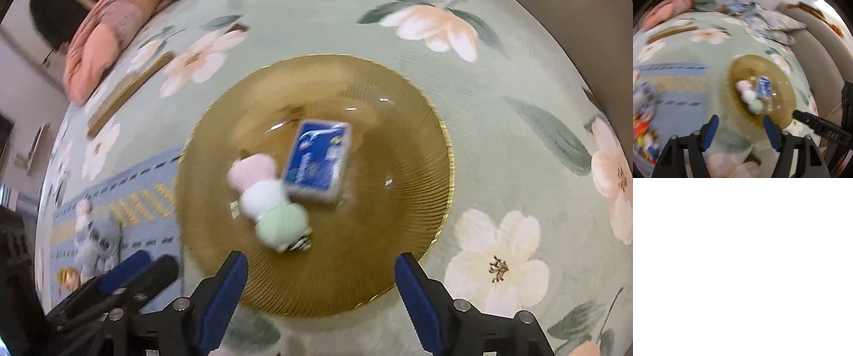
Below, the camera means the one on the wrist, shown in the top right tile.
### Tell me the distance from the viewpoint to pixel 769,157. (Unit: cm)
Roughly 19.9 cm.

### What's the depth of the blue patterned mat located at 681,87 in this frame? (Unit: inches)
Roughly 7.4 in from the viewpoint.

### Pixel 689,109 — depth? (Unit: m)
0.179 m or so.

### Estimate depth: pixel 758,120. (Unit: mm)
I'd estimate 233 mm.

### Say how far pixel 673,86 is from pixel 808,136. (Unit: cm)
Around 29.3 cm, point to point.

